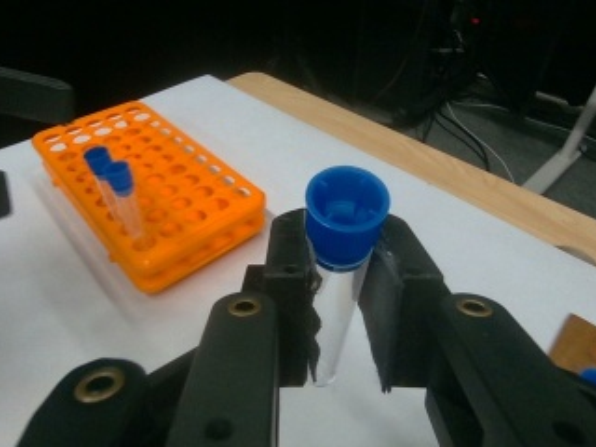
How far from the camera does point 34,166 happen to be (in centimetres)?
45.1

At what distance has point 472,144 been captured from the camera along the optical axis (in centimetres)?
166.8

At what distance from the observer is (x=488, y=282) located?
340 millimetres

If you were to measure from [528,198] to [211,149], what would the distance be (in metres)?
0.367

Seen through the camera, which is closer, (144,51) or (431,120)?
(144,51)

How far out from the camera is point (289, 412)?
0.854 feet

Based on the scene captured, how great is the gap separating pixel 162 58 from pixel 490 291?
3.888 feet

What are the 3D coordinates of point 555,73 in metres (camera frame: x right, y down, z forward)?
(1.198, -0.697, 1.873)

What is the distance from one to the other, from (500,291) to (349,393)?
15.7cm

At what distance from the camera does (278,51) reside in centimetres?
159.8

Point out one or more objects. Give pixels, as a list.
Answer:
- clear tube [332, 317]

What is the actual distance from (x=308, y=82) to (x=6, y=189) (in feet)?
5.166

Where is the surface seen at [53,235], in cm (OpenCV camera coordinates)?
(-22.9, 1.1, 37.4)

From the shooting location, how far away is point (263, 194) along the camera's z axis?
34.5cm

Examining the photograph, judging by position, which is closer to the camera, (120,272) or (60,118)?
(60,118)

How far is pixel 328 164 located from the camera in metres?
0.461

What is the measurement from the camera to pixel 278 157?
0.473 metres
